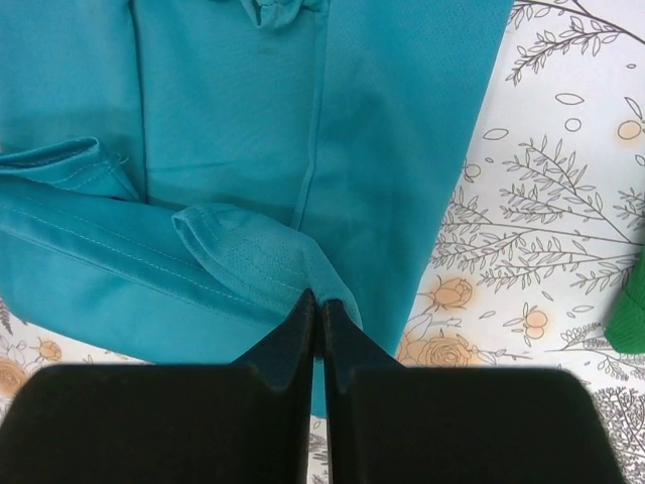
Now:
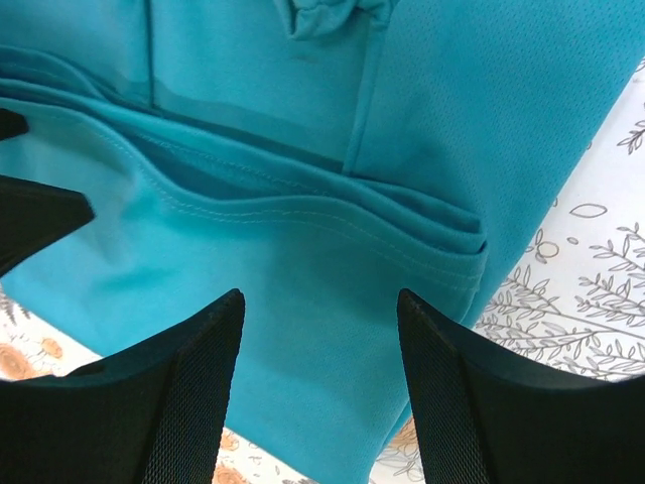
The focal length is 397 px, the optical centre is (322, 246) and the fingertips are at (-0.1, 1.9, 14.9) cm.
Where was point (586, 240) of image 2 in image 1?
[498, 158]
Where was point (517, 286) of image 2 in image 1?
[455, 206]
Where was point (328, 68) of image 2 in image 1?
[286, 55]
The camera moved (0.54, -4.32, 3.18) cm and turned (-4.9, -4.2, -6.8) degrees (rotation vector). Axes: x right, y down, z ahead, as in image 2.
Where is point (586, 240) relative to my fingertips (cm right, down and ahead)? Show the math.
Match in image 1: (498, 158)
Lens distortion: small
Corrected for the turn = (498, 158) rotated by (4.9, 4.2, 6.8) degrees = (550, 142)
Shift in y = 142 - 240 = -98 px
Pixels from centre = 142 - 246 = -104 px
Depth = (focal length · move down - pixels from centre · move ahead) / shift = (397 · (-4.32) - (-104) · 3.18) / (-98) = (-1715.04 - (-330.72)) / (-98) = -1384.32 / (-98) = 14.1 cm
Right of the camera = (x - centre x) · depth / focal length = (586 - 322) · 14.1 / 397 = 9.4 cm
Down from the camera = (y - centre y) · depth / focal length = (240 - 246) · 14.1 / 397 = -0.2 cm
From the fingertips = (right, down, depth) - fingertips = (9.4, -0.2, 14.1) - (-0.1, 1.9, 14.9) = (9.5, -2.1, -0.8) cm
Would the fingertips close on that exact spot? no
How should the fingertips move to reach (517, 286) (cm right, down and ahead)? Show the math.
Match in image 1: (455, 206)
Lens distortion: small
Corrected for the turn = (455, 206) rotated by (4.9, 4.2, 6.8) degrees = (496, 188)
Shift in y = 188 - 286 = -98 px
Pixels from centre = 188 - 246 = -58 px
Depth = (focal length · move down - pixels from centre · move ahead) / shift = (397 · (-4.32) - (-58) · 3.18) / (-98) = (-1715.04 - (-184.44)) / (-98) = -1530.6 / (-98) = 15.6 cm
Right of the camera = (x - centre x) · depth / focal length = (517 - 322) · 15.6 / 397 = 7.7 cm
Down from the camera = (y - centre y) · depth / focal length = (286 - 246) · 15.6 / 397 = 1.6 cm
From the fingertips = (right, down, depth) - fingertips = (7.7, 1.6, 15.6) - (-0.1, 1.9, 14.9) = (7.8, -0.3, 0.7) cm
Would the fingertips close on that exact spot? no
